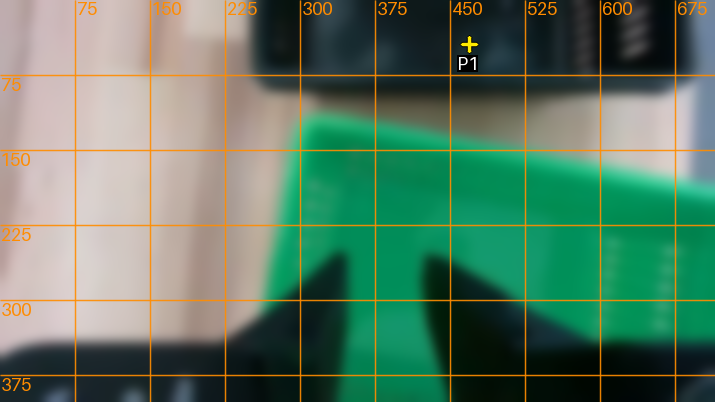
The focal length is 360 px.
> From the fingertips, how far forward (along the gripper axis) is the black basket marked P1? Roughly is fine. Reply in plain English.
The black basket marked P1: 5 inches.
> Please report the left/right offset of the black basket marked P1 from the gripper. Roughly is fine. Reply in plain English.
About 2 inches right.
